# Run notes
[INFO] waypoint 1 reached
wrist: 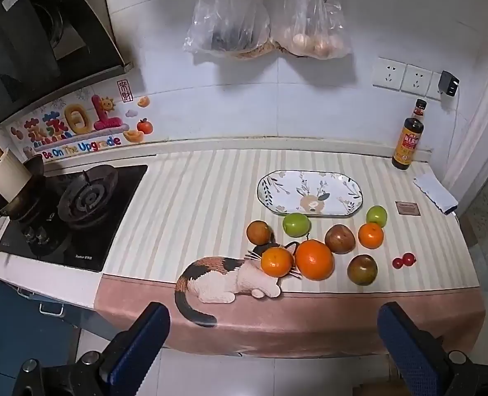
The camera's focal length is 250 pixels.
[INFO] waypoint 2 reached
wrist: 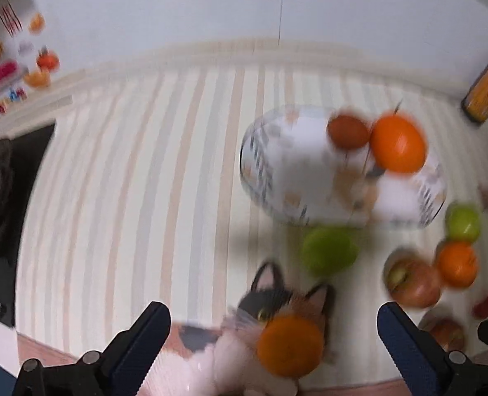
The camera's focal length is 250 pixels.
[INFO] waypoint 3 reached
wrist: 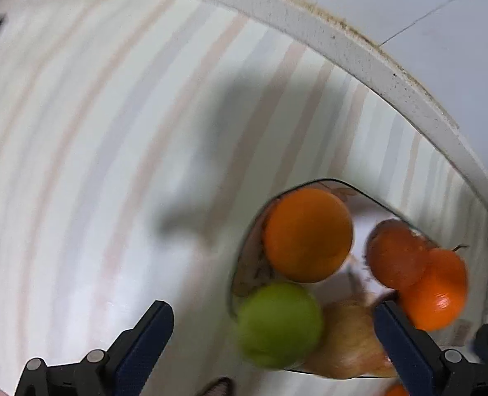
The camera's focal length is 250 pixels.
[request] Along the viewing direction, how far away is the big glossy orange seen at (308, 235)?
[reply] 139 mm from the camera.
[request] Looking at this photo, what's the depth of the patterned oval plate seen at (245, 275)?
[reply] The patterned oval plate seen at (245, 275) sits about 169 mm away.
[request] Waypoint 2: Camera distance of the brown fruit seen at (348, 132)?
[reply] Looks like 270 mm.
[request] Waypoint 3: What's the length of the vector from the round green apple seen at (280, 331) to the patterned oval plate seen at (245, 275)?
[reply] Just about 51 mm.
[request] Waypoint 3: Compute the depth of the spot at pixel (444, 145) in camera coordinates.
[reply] Approximately 246 mm.
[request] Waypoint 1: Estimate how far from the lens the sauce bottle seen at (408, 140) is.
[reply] It's 623 mm away.
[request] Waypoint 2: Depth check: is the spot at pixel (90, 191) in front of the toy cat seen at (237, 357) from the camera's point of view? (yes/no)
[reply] No
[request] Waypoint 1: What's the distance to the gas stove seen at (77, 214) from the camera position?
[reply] The gas stove seen at (77, 214) sits about 680 mm away.
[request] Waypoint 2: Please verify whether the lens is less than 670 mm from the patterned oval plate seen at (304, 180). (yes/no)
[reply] Yes
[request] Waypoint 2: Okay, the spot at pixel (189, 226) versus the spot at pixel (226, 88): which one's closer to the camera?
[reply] It's the spot at pixel (189, 226).
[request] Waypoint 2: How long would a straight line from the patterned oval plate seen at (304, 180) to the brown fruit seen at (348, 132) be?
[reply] Just about 79 mm.
